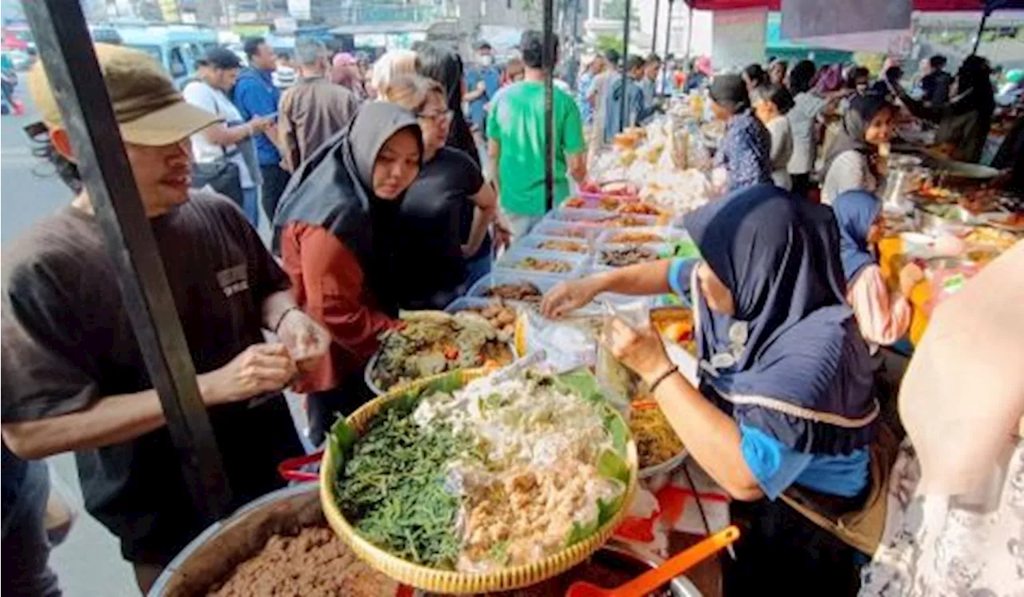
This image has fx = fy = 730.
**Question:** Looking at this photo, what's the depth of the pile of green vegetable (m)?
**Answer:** 0.947 m

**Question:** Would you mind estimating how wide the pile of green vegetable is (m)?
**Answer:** 0.202 m

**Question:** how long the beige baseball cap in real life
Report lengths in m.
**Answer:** 0.278 m

